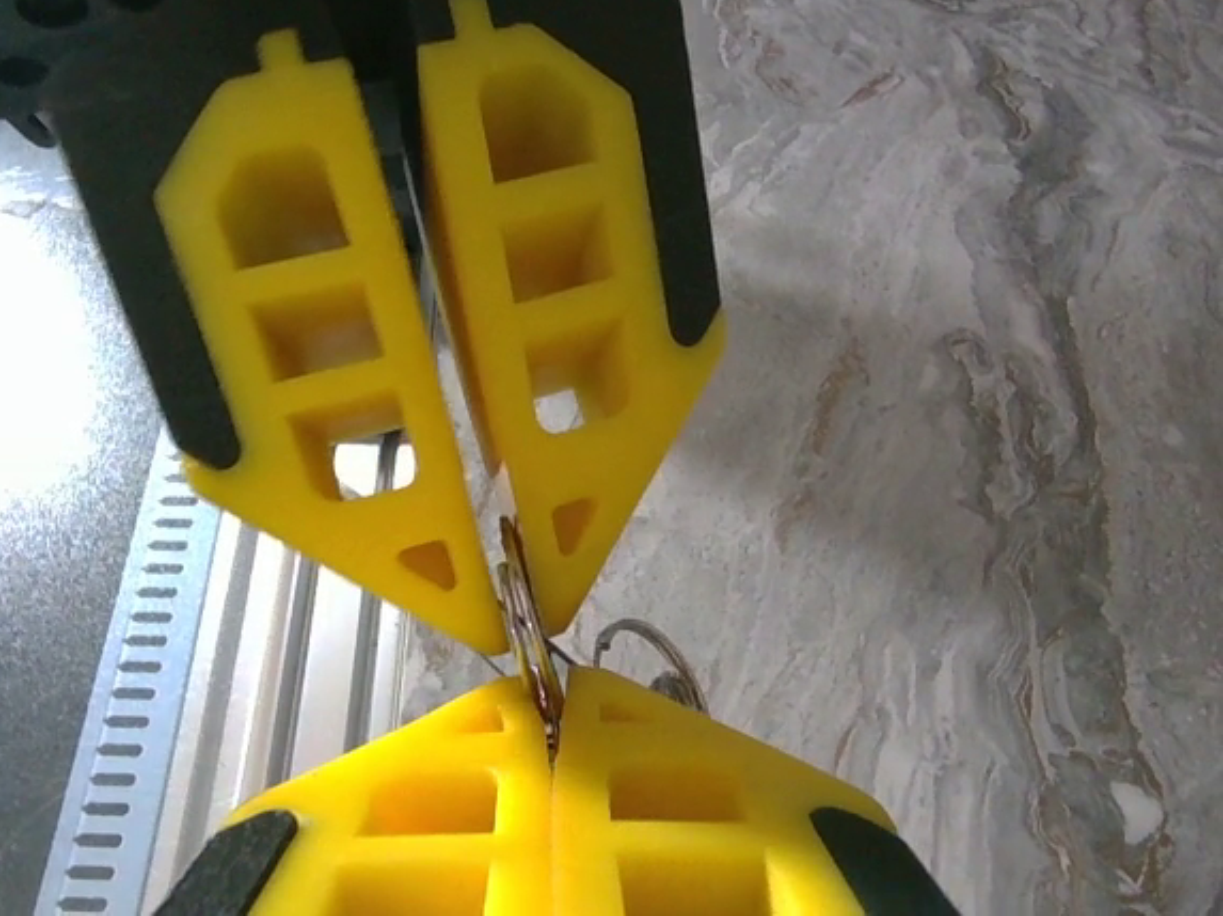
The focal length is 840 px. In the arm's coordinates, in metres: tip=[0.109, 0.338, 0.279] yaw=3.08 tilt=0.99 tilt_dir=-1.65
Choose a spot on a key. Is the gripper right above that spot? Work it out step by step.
Key: pixel (523, 607)
Where the gripper would land: (540, 856)
Error right in the image ≈ -0.003 m
Error up in the image ≈ 0.010 m
Image right, in the arm's axes = (cos(yaw), sin(yaw)) = (cos(3.08), sin(3.08)) = (-0.998, 0.062)
Image up, in the arm's axes = (-sin(yaw), cos(yaw)) = (-0.062, -0.998)
Move = error right × image right + error up × image up = -0.003 × (-0.998, 0.062) + 0.010 × (-0.062, -0.998) = (0.002, -0.010) m
Target = tip + move = (0.109, 0.338) + (0.002, -0.010) = (0.111, 0.328) m
Distance to move = √(0.002² + (-0.010)²) = 0.010 m
Lined up (within 0.02 m)? 0.010 < 0.02, so yes
